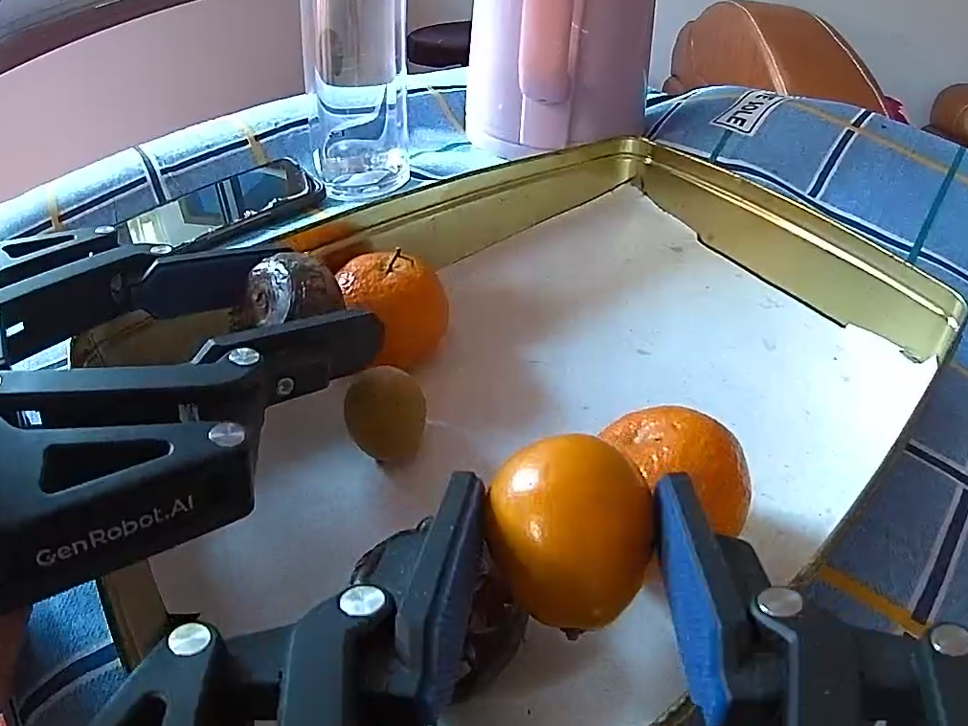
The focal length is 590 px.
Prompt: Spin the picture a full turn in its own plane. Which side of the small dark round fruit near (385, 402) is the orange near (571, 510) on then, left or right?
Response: Right.

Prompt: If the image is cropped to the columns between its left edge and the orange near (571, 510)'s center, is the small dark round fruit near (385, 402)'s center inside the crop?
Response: Yes.

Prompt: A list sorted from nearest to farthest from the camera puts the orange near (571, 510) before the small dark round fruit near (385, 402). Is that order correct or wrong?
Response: Correct.

